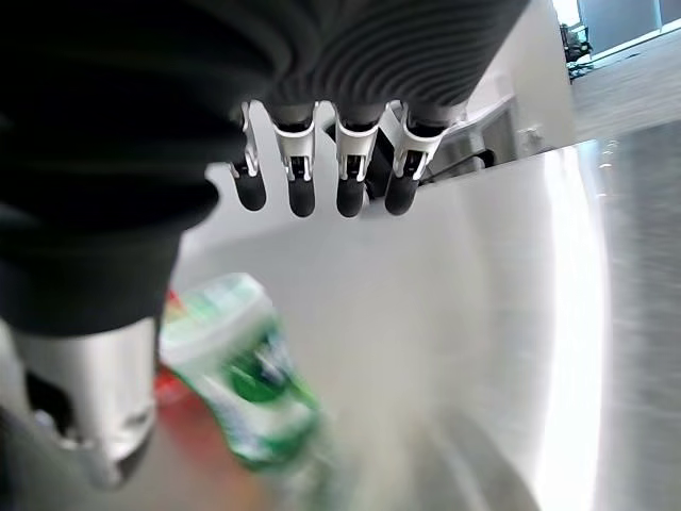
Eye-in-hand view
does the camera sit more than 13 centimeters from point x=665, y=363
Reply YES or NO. YES
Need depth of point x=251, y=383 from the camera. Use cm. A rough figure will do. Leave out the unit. 16
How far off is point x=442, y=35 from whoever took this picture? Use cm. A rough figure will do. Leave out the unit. 7
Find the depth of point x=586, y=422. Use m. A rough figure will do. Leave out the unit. 0.15
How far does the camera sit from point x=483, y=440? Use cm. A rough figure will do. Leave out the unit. 16
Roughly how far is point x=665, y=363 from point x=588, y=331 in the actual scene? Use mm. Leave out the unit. 38
